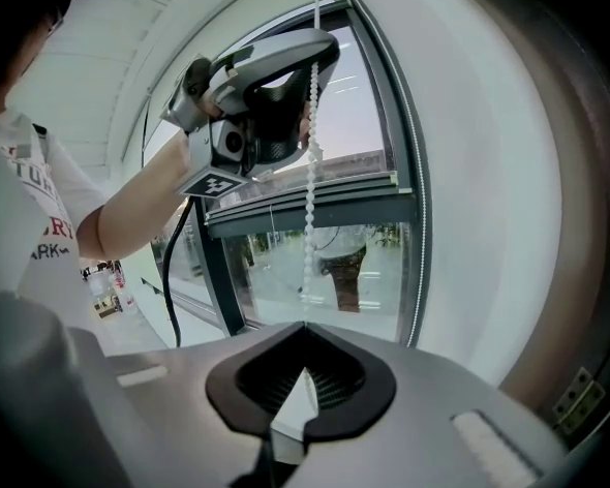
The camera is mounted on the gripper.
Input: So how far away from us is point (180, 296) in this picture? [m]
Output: Estimated at 1.444 m.
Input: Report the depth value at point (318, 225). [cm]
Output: I'd estimate 47.0 cm.
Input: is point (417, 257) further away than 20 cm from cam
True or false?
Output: True
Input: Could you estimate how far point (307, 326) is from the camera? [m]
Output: 0.095 m.
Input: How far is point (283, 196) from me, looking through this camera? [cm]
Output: Looks like 49.2 cm.
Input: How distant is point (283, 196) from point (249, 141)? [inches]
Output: Roughly 14.3 in in a straight line.
